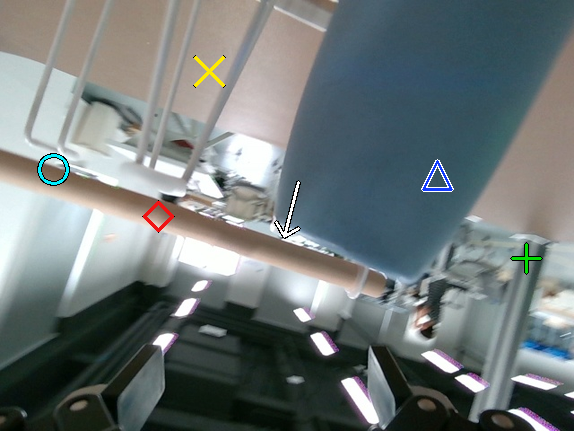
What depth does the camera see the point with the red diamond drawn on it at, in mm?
155

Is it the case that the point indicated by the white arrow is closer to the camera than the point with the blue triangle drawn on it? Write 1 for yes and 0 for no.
0

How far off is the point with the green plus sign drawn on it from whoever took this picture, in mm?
701

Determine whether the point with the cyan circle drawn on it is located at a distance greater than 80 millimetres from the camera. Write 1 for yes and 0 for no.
1

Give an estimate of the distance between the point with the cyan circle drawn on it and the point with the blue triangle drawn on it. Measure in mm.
157

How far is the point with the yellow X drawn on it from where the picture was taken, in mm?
391

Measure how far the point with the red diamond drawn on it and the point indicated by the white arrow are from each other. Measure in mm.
57

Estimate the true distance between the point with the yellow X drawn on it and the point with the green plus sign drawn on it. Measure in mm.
697

